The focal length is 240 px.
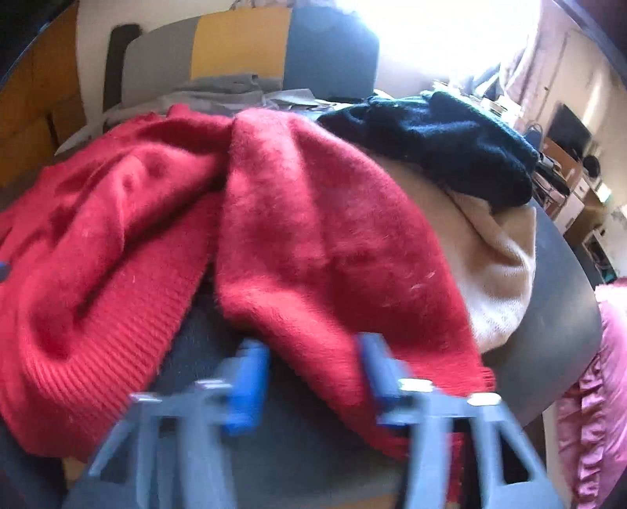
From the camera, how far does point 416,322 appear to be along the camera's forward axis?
4.26 inches

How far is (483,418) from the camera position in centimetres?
4.9

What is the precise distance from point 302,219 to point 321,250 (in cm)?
2.1

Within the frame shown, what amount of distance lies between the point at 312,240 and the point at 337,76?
3.143 ft

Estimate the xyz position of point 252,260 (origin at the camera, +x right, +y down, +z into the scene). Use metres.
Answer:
(-0.032, -0.007, 0.125)

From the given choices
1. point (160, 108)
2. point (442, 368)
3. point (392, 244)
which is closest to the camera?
point (442, 368)

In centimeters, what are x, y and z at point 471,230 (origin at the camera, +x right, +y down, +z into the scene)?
(14.7, -4.1, 18.5)

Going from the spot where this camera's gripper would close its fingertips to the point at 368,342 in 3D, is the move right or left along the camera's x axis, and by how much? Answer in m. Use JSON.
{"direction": "right", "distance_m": 0.022}

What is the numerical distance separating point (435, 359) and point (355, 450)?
0.064 m

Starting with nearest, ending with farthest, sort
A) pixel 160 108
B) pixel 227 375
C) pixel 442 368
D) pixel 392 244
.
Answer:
pixel 227 375, pixel 442 368, pixel 392 244, pixel 160 108

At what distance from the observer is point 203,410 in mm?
54

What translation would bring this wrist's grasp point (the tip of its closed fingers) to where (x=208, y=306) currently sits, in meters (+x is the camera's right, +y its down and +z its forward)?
(-0.066, -0.016, 0.011)

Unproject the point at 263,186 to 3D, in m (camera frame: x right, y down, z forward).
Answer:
(-0.030, -0.053, 0.136)

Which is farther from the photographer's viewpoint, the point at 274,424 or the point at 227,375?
the point at 274,424

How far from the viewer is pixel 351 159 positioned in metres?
0.140

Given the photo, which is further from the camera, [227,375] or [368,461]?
[368,461]

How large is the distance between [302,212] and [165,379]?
12.5cm

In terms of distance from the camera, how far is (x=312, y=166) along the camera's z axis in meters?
0.148

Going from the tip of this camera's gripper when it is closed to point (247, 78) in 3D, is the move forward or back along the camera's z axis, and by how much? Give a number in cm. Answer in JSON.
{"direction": "forward", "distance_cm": 46.5}

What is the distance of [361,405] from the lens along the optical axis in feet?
0.263

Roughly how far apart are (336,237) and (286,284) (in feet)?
0.118

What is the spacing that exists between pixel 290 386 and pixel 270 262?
0.068 m

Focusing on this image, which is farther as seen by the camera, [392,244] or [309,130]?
[309,130]

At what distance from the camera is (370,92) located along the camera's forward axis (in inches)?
30.03

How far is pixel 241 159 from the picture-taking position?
14.5cm

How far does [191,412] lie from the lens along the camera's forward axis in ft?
0.172

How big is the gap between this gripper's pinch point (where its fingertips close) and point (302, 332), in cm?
2.9
